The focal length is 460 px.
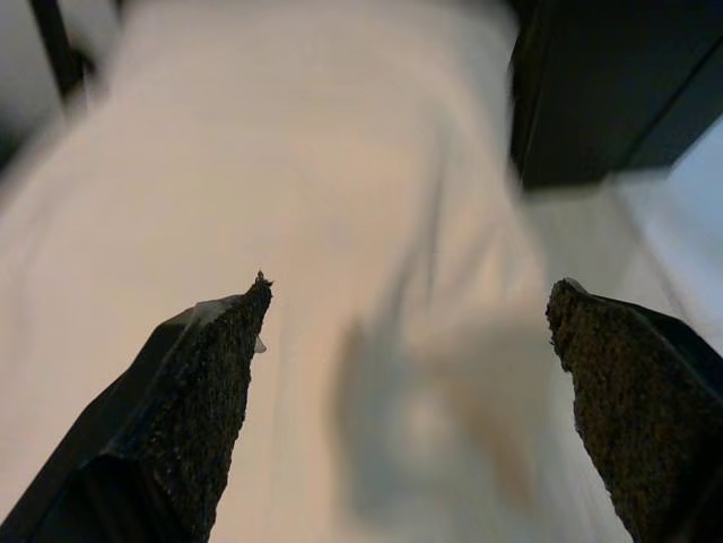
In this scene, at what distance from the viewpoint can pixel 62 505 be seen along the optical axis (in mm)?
54

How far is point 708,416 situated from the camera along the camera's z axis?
0.204 feet

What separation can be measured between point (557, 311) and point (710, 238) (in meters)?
1.048

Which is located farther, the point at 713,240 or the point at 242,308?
the point at 713,240

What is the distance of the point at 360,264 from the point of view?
19.3 cm

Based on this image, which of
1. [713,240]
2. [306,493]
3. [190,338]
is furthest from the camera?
[713,240]

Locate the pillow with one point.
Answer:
(340, 171)

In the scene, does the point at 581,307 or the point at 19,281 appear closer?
the point at 581,307

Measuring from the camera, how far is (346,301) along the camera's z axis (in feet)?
0.600

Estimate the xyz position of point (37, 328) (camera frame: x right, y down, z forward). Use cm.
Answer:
(-12.9, 2.6, 18.0)

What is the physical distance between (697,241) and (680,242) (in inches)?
1.46

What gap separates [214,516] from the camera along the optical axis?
7.8cm

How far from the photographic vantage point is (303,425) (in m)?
0.155

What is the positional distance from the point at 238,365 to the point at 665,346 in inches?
3.06

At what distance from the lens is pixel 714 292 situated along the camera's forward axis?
85.4 cm

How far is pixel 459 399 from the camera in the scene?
178 millimetres

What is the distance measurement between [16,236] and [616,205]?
1.020m

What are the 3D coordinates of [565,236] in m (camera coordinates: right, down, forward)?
(0.404, -0.054, 0.900)
